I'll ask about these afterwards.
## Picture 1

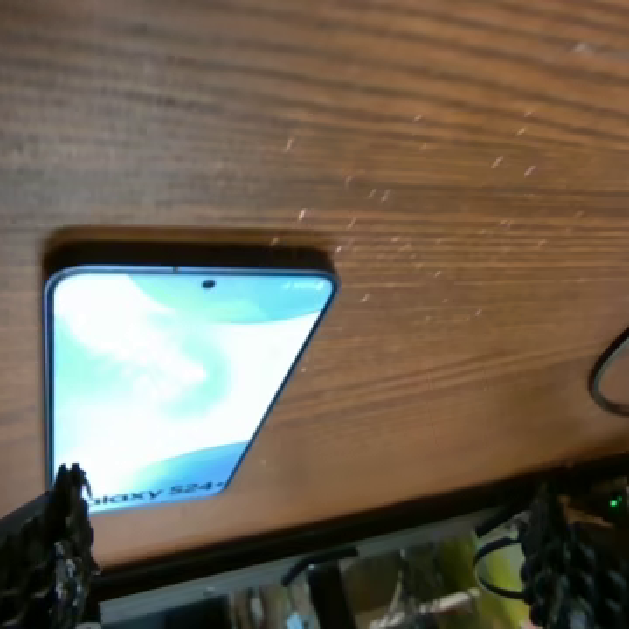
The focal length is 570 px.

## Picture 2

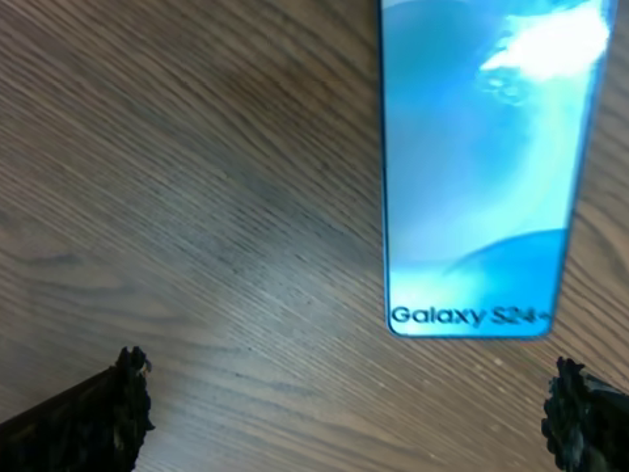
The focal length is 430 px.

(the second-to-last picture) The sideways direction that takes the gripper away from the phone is right.
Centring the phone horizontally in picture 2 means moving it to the left.
